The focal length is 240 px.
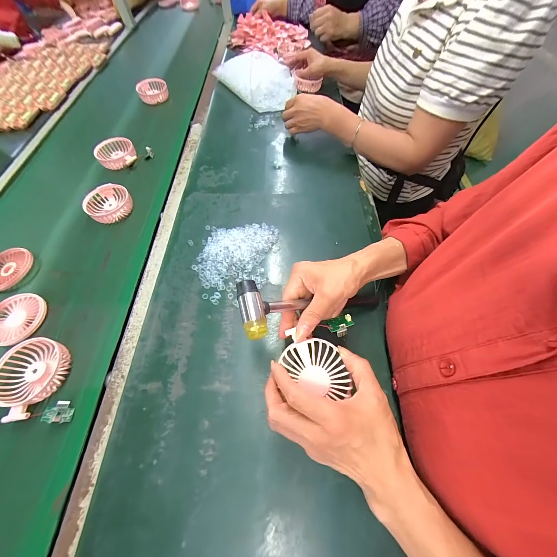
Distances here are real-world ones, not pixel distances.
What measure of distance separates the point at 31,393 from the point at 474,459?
516 mm

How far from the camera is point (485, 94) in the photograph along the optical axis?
39.5 centimetres

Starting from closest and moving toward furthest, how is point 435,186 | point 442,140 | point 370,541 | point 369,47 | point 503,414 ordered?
point 503,414 → point 370,541 → point 442,140 → point 435,186 → point 369,47

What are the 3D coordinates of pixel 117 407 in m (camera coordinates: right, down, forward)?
(-0.220, 0.176, 0.321)

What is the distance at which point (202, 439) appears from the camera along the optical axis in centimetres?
30.0

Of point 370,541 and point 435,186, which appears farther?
point 435,186

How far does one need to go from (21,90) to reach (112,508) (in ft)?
3.748

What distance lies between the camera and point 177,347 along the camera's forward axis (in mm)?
358

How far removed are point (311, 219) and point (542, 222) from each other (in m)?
0.336

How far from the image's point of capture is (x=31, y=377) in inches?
13.14

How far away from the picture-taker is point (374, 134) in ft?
1.669

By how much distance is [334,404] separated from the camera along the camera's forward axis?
221mm

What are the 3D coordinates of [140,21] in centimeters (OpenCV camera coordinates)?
(-60.6, -112.3, 103.0)

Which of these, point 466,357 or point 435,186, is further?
point 435,186

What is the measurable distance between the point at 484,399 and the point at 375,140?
50.9cm

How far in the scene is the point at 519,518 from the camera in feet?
0.558

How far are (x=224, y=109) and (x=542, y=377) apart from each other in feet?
2.792

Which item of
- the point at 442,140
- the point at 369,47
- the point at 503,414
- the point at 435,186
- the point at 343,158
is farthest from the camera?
the point at 369,47

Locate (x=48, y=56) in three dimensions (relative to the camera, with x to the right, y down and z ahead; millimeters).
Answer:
(-788, -760, 806)

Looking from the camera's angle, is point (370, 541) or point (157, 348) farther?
point (157, 348)

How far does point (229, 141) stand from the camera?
612 mm

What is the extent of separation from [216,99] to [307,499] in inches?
38.28

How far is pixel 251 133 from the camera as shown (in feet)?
2.081
